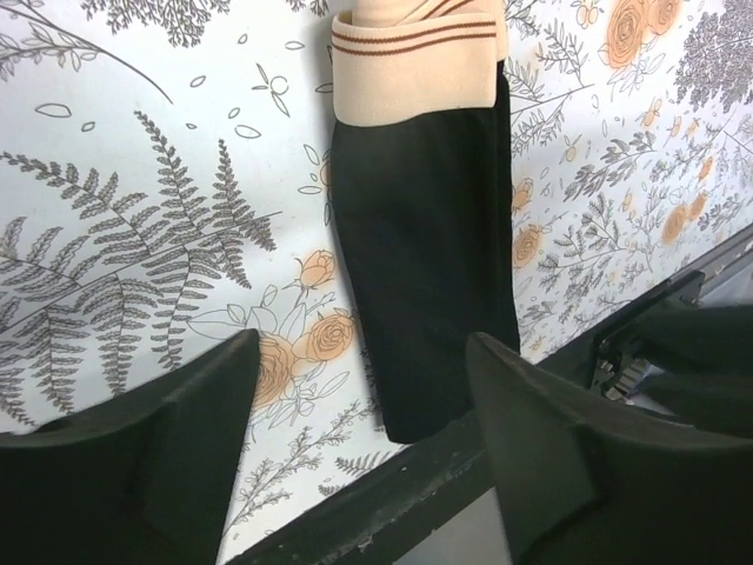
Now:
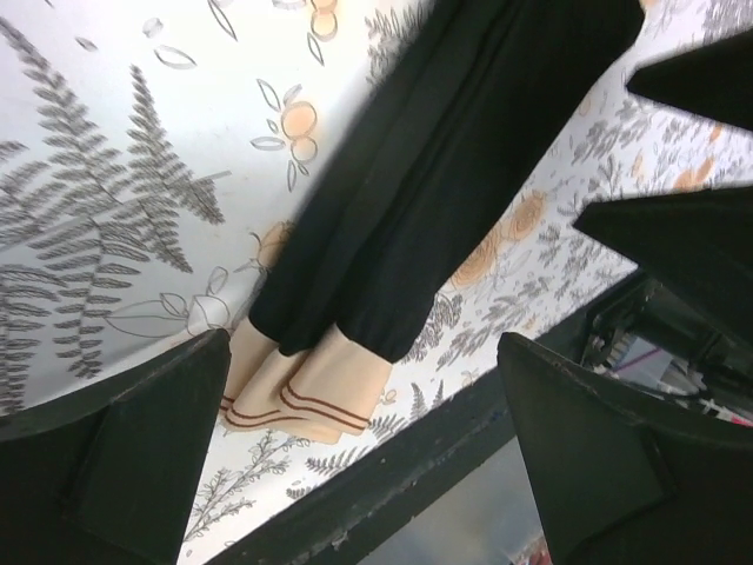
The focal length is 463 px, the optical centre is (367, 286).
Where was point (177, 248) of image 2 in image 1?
[241, 269]
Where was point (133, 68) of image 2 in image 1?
[220, 141]
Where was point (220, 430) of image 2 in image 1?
[266, 423]
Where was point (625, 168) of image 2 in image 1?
[616, 204]
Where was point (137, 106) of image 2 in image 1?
[220, 166]
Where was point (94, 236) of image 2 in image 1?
[185, 258]
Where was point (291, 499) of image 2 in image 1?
[322, 496]
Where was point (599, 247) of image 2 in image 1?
[599, 275]
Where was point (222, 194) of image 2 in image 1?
[276, 228]
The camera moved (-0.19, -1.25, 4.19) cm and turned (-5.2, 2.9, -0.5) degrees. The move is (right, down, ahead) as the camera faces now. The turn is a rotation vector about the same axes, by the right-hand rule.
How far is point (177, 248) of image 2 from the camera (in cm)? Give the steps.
In image 1: (241, 269)
Lens distortion: small
Without the rotation = (241, 269) rotated by (5.2, -2.9, 0.5) degrees = (215, 225)
Disparity in x = 215 - 177 = 38 px
Pixels from centre = 215 - 367 = -152 px
Depth = (focal length * move right - pixels from centre * move ahead) / disparity = (463 * (-0.19) - (-152) * 4.19) / 38 = (-87.97 - (-636.88)) / 38 = 548.91 / 38 = 14.4 cm
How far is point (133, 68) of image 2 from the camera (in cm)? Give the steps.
In image 1: (220, 141)
Lens distortion: small
Without the rotation = (220, 141) rotated by (5.2, -2.9, 0.5) degrees = (190, 89)
Disparity in x = 190 - 133 = 57 px
Pixels from centre = 190 - 367 = -177 px
Depth = (focal length * move right - pixels from centre * move ahead) / disparity = (463 * (-0.19) - (-177) * 4.19) / 57 = (-87.97 - (-741.63)) / 57 = 653.66 / 57 = 11.5 cm
